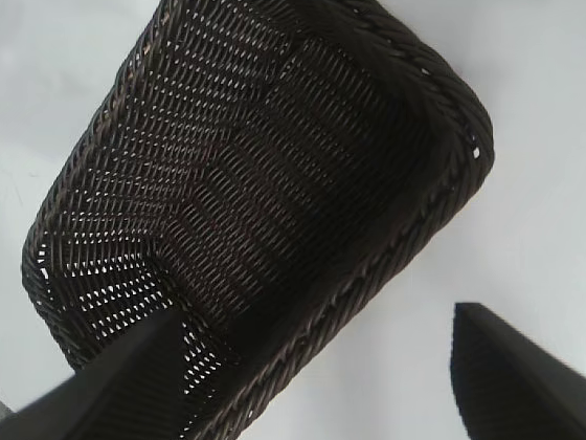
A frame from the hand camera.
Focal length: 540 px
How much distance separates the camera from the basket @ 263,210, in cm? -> 37.1 centimetres
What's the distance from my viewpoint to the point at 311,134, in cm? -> 35.0 centimetres
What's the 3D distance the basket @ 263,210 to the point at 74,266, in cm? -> 12.8 centimetres
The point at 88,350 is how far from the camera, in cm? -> 34.6 centimetres
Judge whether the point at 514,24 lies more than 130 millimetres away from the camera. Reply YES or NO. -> YES
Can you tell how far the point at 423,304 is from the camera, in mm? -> 326 millimetres
